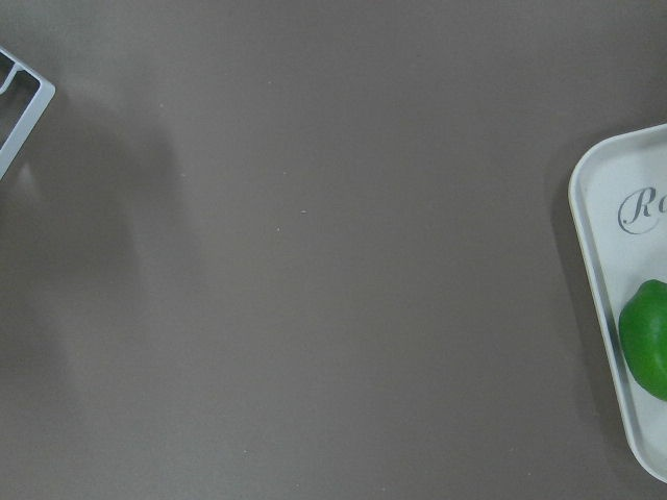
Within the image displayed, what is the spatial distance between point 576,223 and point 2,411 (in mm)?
423

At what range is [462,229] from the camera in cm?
31.9

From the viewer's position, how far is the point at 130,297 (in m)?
0.345

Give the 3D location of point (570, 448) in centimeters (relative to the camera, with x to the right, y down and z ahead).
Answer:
(15.3, 12.7, 31.3)

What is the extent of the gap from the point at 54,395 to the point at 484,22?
1.301ft

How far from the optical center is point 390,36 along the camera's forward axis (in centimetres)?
32.2

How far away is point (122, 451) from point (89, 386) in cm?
5.2

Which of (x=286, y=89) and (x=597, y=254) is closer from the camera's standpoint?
(x=597, y=254)

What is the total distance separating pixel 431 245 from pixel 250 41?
18.7 centimetres

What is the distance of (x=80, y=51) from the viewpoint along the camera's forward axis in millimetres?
347

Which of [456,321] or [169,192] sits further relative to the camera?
[169,192]

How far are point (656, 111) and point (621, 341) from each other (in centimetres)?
14.6

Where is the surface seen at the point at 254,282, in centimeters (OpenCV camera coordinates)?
(-5.5, 2.1, 33.5)

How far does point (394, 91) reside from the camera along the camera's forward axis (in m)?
0.322

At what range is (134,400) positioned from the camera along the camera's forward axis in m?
0.346

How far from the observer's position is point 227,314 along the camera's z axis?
1.107ft

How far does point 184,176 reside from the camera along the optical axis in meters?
0.340

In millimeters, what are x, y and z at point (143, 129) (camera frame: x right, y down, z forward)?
(-135, -87, 343)

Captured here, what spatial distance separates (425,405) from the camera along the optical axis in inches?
12.73

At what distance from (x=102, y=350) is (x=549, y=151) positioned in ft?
1.102

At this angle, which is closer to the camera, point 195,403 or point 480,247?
point 480,247
